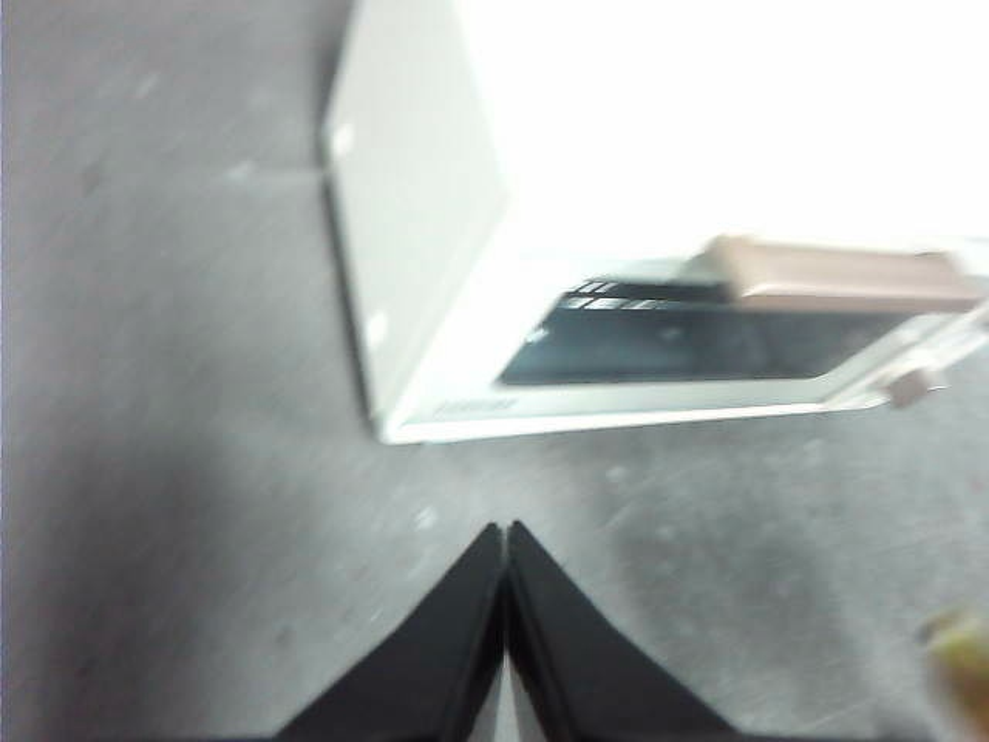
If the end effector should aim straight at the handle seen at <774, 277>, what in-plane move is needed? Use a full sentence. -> To center the handle seen at <774, 277> on the tool axis, the gripper moves 92 millimetres right and 16 millimetres up.
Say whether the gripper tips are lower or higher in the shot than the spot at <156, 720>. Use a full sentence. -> The gripper tips are higher in the shot.
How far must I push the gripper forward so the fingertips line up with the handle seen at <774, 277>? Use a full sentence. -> The approach depth from the fingertips to the handle seen at <774, 277> is about 136 millimetres.
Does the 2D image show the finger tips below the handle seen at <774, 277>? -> Yes.
